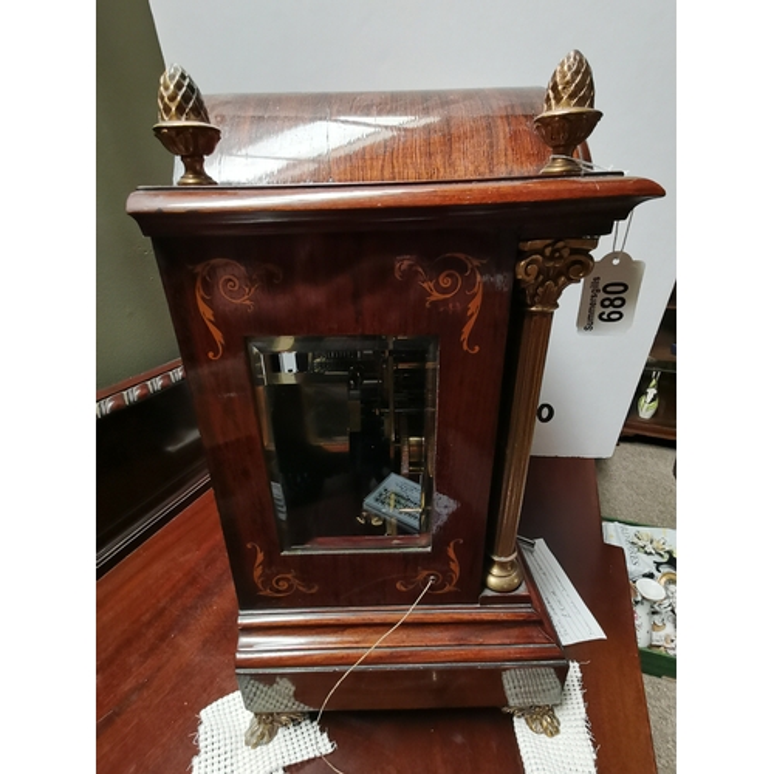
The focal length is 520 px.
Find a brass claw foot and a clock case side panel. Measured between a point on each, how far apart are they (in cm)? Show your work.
Brass claw foot: at (537, 719), depth ≈ 38.3 cm
Clock case side panel: at (302, 305), depth ≈ 28.5 cm
Gap across the image ≈ 32.6 cm
Depth gap = 38.3 - 28.5 = 9.8 cm
Distance = √(gap across the image² + depth gap²) = √(32.6² + 9.8²) = 34.0 cm
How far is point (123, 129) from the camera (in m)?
0.510
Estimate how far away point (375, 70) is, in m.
0.455
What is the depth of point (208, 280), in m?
0.278
